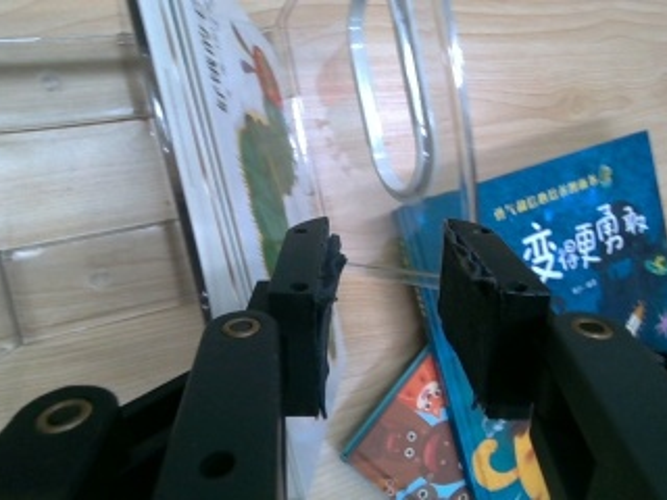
Looking at this photo, is point (124, 334) farther from the camera than point (588, 217)? Answer yes or no. no
If I drew a straight line from point (588, 217) to point (430, 151), how long would it be? Answer in a sentence. I get 21.8 cm.
I'm trying to tell which is farther from the camera, point (438, 107) or point (113, 246). Answer in a sentence. Point (113, 246) is further away.
What is the Euclidean distance between point (515, 332) and point (124, 334)? Answer in a sentence. They're about 21.4 cm apart.
Depth to point (28, 192), please. Tell me briefly. Depth: 22.1 cm.
